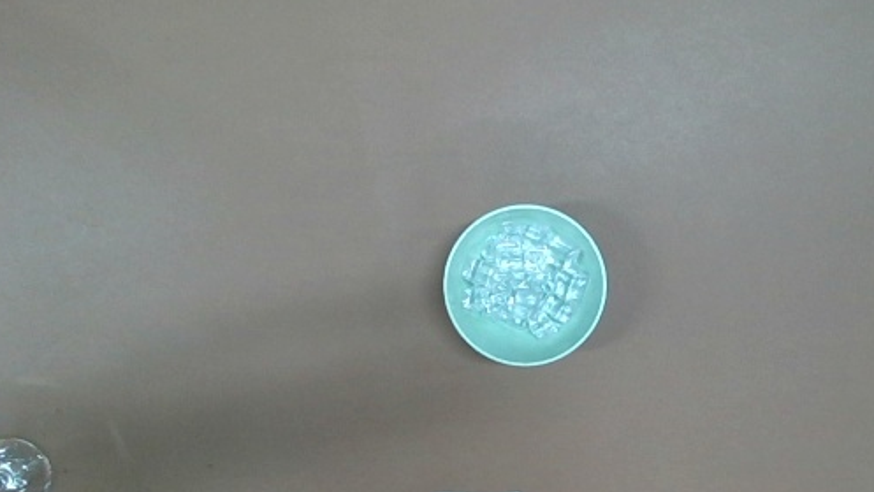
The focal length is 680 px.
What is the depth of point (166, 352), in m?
0.628
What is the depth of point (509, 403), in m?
0.633
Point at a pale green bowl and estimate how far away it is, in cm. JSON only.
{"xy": [493, 340], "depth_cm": 59.1}
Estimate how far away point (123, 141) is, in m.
0.590
